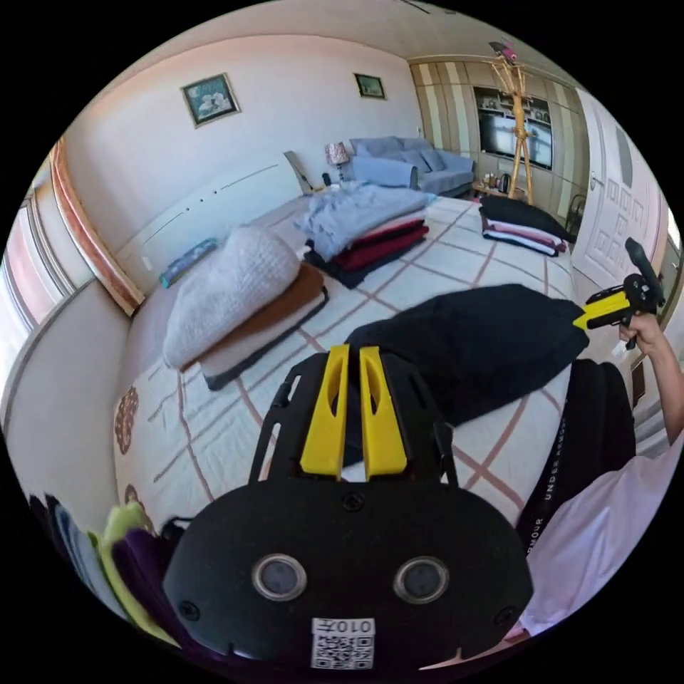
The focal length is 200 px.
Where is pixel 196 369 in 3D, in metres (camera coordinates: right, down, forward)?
(-0.422, 0.058, 0.477)

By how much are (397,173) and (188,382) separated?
7.600ft

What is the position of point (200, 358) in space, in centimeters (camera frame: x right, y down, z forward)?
(-28.0, 1.7, 33.1)

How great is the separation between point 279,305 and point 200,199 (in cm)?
190.5

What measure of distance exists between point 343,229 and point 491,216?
0.568 metres

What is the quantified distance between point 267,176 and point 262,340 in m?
2.087

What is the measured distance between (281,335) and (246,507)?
0.427m

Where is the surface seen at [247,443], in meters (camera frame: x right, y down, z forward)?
(-0.182, 0.177, 0.326)

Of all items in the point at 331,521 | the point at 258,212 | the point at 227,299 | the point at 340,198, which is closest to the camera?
the point at 331,521

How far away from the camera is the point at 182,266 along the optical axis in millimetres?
1130

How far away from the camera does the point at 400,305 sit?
44.5cm

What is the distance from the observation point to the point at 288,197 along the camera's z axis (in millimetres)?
1696

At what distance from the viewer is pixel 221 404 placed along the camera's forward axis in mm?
389

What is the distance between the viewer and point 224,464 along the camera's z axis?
1.008ft

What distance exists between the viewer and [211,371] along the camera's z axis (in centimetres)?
36.9

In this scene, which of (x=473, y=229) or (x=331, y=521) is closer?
(x=331, y=521)

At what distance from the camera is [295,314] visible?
1.443 feet

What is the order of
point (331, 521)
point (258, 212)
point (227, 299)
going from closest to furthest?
point (331, 521), point (227, 299), point (258, 212)

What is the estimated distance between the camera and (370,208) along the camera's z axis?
1.461ft

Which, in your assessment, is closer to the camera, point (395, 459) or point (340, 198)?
point (395, 459)

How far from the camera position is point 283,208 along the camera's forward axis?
1.484 metres

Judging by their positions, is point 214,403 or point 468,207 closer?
point 214,403

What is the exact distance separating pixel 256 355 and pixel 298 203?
167.6 cm
